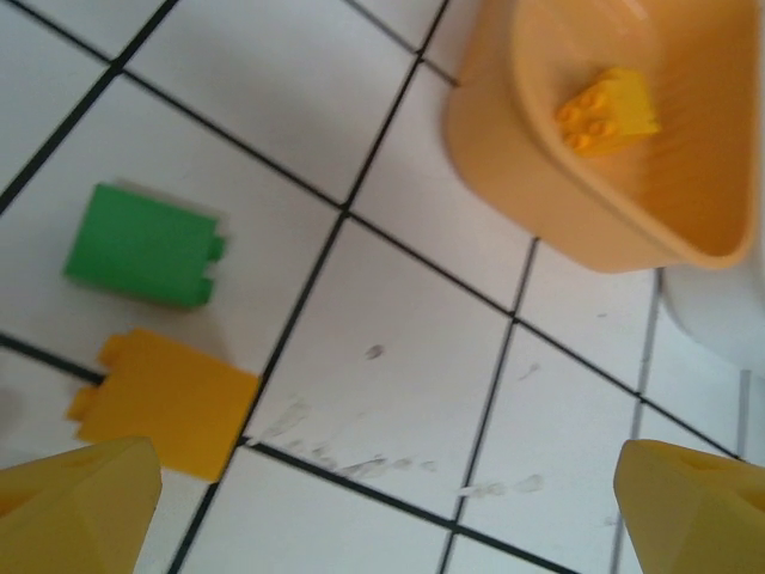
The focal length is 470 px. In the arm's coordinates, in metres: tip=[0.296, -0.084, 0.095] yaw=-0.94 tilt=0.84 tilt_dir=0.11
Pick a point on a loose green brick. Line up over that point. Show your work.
Loose green brick: at (141, 245)
Where the gripper would land: (267, 436)
Gap right in the image ≈ -0.048 m
Gap up in the image ≈ 0.060 m
Image right, in the arm's axes = (cos(yaw), sin(yaw)) = (cos(-0.94), sin(-0.94)) = (0.590, -0.808)
Image up, in the arm's axes = (-sin(yaw), cos(yaw)) = (0.808, 0.590)
Move = gap right * image right + gap up * image up = -0.048 * (0.590, -0.808) + 0.060 * (0.808, 0.590) = (0.020, 0.074) m
Goal = tip + move = (0.296, -0.084) + (0.020, 0.074) = (0.316, -0.010) m
Length of the move = sqrt(0.020^2 + 0.074^2) = 0.077 m
Lined up to begin with (within 0.02 m)? 0.077 >= 0.02, so no
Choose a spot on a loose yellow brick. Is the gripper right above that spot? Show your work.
Loose yellow brick: at (161, 401)
Where the gripper would land: (267, 436)
Gap right in the image ≈ -0.038 m
Gap up in the image ≈ 0.012 m
Image right, in the arm's axes = (cos(yaw), sin(yaw)) = (cos(-0.94), sin(-0.94)) = (0.590, -0.808)
Image up, in the arm's axes = (-sin(yaw), cos(yaw)) = (0.808, 0.590)
Move = gap right * image right + gap up * image up = -0.038 * (0.590, -0.808) + 0.012 * (0.808, 0.590) = (-0.013, 0.038) m
Goal = tip + move = (0.296, -0.084) + (-0.013, 0.038) = (0.283, -0.046) m
Length of the move = sqrt((-0.013)^2 + 0.038^2) = 0.040 m
Lined up (within 0.02 m)? 0.040 >= 0.02, so no
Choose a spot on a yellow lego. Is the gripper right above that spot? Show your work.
Yellow lego: at (607, 110)
Where the gripper would land: (267, 436)
Gap right in the image ≈ 0.163 m
Gap up in the image ≈ 0.164 m
Image right, in the arm's axes = (cos(yaw), sin(yaw)) = (cos(-0.94), sin(-0.94)) = (0.590, -0.808)
Image up, in the arm's axes = (-sin(yaw), cos(yaw)) = (0.808, 0.590)
Move = gap right * image right + gap up * image up = 0.163 * (0.590, -0.808) + 0.164 * (0.808, 0.590) = (0.229, -0.035) m
Goal = tip + move = (0.296, -0.084) + (0.229, -0.035) = (0.525, -0.119) m
Length of the move = sqrt(0.229^2 + (-0.035)^2) = 0.232 m
Lined up (within 0.02 m)? 0.232 >= 0.02, so no
